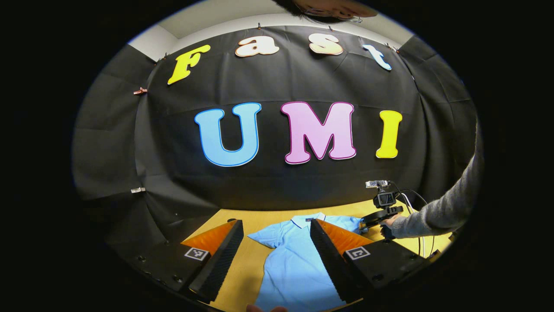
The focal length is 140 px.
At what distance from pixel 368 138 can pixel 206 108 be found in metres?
0.77

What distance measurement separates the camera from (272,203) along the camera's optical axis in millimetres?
702

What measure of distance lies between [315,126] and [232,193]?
55.3cm

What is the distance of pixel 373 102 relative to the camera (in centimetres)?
47.9

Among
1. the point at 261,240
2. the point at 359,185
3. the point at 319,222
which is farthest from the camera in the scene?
the point at 359,185

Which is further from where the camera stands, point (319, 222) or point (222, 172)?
point (222, 172)

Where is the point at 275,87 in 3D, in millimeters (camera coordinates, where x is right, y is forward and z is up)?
(-3, 525, 342)

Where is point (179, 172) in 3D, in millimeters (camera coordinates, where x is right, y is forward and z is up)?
(-515, 609, -92)

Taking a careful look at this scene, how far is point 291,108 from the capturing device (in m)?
0.54

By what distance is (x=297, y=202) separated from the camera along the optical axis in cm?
67.9

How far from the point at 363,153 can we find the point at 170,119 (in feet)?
3.25

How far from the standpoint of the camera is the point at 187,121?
55.1 centimetres

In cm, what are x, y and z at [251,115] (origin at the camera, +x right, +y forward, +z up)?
(-10.2, 54.6, 19.6)

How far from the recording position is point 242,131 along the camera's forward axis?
56.1 centimetres

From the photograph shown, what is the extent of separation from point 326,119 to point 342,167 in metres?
0.26

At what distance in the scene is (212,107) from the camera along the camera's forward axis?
0.54m

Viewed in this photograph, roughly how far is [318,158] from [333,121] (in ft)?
0.63

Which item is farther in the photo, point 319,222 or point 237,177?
point 237,177

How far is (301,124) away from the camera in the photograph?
0.55m

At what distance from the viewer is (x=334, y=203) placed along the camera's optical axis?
0.66 m

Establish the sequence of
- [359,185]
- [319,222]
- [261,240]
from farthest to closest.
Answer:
[359,185] > [261,240] > [319,222]

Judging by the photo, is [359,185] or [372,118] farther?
[359,185]

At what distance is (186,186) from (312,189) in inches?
26.34
